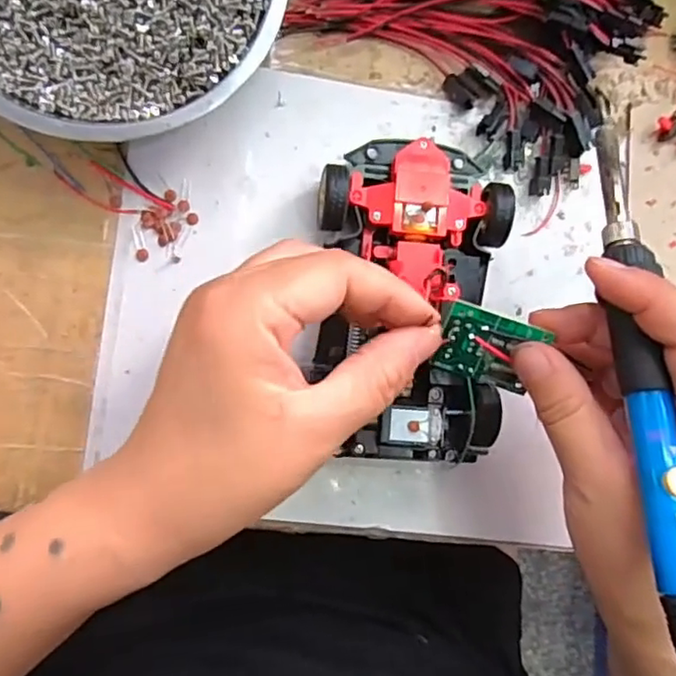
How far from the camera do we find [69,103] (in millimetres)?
245

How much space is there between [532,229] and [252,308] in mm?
178

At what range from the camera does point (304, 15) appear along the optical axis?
0.287 m

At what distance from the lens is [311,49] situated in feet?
0.958

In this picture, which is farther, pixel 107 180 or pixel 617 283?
pixel 107 180

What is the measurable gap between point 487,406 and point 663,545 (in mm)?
95

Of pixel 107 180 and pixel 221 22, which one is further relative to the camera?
pixel 107 180

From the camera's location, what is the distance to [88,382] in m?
0.278

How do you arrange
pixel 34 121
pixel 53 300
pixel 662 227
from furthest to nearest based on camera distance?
pixel 662 227, pixel 53 300, pixel 34 121

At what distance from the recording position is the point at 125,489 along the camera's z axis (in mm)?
188

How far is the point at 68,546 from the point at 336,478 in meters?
0.133

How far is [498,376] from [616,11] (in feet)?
0.621

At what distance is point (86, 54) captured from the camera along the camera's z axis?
0.803 feet

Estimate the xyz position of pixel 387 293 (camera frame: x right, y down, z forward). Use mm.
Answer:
(16, -15, 203)

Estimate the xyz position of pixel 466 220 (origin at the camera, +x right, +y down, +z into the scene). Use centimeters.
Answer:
(5.8, -5.3, 27.6)

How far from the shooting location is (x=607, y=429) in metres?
0.215

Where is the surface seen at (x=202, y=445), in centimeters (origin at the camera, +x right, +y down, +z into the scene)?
(-4.0, 3.2, 18.2)

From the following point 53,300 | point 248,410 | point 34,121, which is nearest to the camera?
point 248,410

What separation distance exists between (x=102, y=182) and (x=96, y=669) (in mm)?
213

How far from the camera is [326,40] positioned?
0.958ft

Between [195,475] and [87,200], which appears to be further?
[87,200]

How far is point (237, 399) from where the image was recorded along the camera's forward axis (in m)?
0.181

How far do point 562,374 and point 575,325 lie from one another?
0.069 ft
